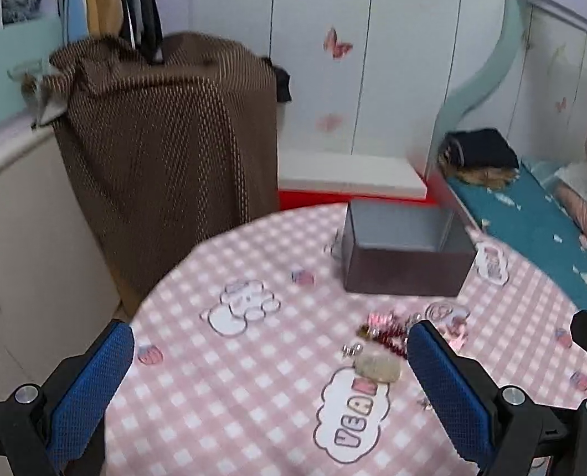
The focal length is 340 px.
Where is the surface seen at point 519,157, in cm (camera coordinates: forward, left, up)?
(145.3, -118.6, 40.3)

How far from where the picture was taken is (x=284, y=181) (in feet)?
4.148

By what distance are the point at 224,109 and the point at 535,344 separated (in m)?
0.685

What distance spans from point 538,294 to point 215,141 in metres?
0.663

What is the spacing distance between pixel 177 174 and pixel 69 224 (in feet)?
1.147

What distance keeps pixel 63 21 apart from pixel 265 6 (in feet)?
2.585

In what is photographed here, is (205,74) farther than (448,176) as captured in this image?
No

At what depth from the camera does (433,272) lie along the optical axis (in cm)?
34.7

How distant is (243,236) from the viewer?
1.460 ft

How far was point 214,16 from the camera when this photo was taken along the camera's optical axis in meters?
1.145

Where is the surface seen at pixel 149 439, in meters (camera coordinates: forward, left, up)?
(0.218, 0.111, -0.162)

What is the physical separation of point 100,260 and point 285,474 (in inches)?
37.86

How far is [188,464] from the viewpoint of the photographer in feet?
0.678

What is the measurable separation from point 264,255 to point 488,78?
1.432 meters

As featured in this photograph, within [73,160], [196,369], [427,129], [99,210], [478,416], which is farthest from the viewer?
[427,129]

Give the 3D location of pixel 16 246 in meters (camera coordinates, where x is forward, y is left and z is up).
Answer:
(0.567, 0.608, -0.025)

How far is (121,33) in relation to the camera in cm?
86.8

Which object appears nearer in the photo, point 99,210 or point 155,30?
point 99,210

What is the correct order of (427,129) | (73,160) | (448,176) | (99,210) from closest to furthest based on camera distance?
(73,160) → (99,210) → (448,176) → (427,129)

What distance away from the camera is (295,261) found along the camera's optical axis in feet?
1.351

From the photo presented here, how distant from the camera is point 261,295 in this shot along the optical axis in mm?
363

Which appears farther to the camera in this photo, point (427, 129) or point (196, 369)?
point (427, 129)

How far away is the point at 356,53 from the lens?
4.083 ft
